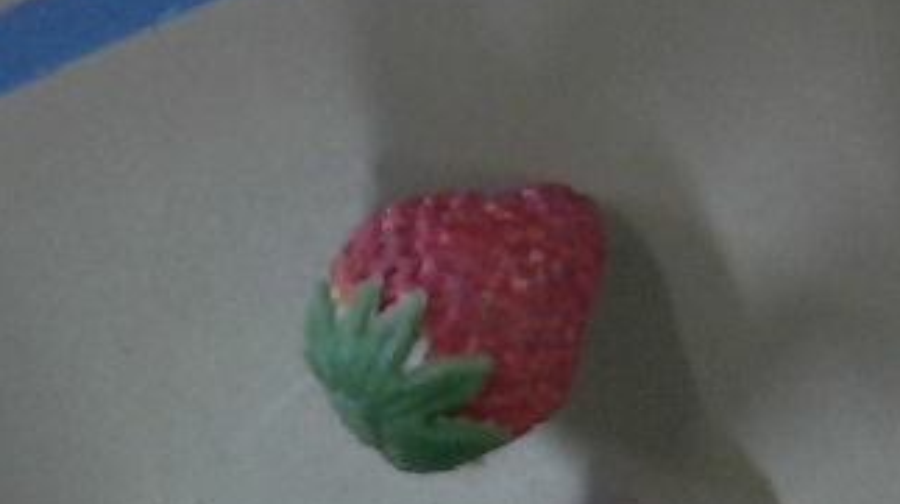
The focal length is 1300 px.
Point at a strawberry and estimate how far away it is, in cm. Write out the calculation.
Pixel: (450, 310)
Edge pixels: (307, 327), (583, 327)
Span in the image = 583 - 307 = 276 px
Actual span: about 3.4 cm
Distance = focal length * actual span / span in the image = 1300 * 3.4 / 276 = 16.0 cm
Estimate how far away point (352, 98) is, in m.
0.166
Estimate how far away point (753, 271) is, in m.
0.161
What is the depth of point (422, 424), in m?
0.151
